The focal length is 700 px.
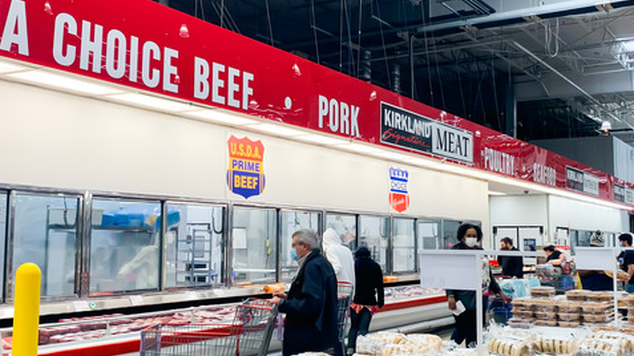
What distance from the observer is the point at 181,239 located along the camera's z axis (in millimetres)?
7510

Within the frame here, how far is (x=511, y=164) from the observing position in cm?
1353

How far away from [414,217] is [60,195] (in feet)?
22.7

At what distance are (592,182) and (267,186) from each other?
1342 cm

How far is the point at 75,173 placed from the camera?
643cm

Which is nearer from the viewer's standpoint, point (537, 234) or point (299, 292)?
point (299, 292)

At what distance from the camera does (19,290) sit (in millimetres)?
4934

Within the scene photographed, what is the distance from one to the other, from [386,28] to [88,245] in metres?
9.92

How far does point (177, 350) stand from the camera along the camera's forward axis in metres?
5.05

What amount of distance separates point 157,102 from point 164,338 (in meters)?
2.47

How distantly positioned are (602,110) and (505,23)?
11.3 meters

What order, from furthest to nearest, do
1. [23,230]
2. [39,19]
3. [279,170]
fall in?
[279,170]
[23,230]
[39,19]

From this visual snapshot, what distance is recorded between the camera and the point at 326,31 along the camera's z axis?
50.6 ft

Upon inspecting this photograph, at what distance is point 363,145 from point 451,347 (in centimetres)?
499

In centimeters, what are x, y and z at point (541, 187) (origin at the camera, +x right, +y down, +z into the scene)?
(511, 23, 1579)

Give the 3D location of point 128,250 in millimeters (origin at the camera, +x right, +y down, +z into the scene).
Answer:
(-1861, 718, 6971)

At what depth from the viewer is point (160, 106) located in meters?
6.90

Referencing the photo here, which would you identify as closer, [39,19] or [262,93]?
[39,19]

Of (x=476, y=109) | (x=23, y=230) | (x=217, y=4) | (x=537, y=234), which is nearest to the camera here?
(x=23, y=230)

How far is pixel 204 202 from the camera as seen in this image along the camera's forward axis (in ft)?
25.3

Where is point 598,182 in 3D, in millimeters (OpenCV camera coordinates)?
(8050, 134, 19781)

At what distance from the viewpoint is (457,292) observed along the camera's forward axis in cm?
767
